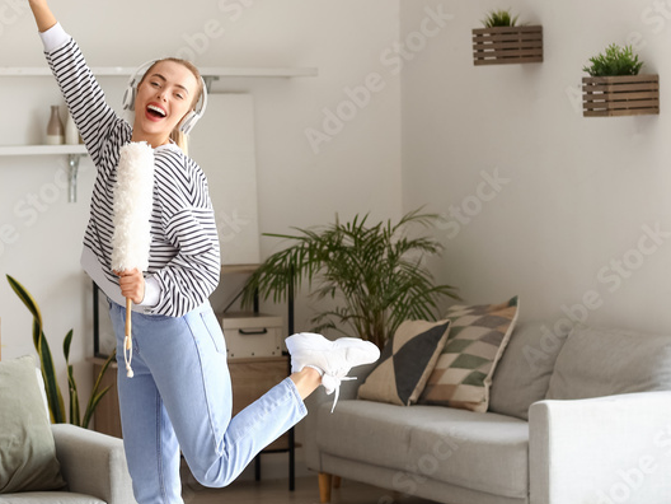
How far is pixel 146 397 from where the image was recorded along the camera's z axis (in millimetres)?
3918

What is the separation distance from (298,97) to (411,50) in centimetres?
58

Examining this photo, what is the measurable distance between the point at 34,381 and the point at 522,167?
8.67 feet

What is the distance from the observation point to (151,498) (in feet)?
12.9

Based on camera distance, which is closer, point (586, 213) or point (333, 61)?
point (586, 213)

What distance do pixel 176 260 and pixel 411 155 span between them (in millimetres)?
3650

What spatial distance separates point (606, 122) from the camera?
19.6 ft

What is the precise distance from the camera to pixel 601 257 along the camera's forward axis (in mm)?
6036

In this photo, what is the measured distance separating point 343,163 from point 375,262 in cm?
78

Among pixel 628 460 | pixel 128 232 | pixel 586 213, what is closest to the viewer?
pixel 128 232

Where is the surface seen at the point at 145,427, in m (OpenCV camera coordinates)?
(-0.48, 0.44, 3.93)

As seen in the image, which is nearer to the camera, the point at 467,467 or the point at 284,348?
the point at 467,467

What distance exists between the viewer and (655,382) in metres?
5.28

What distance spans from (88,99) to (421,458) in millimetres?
2177

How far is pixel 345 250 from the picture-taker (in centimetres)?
663

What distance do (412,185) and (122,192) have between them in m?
3.79

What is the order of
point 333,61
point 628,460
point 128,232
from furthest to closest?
point 333,61 > point 628,460 > point 128,232

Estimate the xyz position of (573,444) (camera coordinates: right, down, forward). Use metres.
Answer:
(0.76, 0.62, 5.04)

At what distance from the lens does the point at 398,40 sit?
7374 mm

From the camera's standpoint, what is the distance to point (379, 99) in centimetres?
736

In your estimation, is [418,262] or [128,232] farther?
[418,262]

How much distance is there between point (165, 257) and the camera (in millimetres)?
3795

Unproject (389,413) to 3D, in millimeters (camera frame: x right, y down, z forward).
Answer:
(201, 599, 5846)
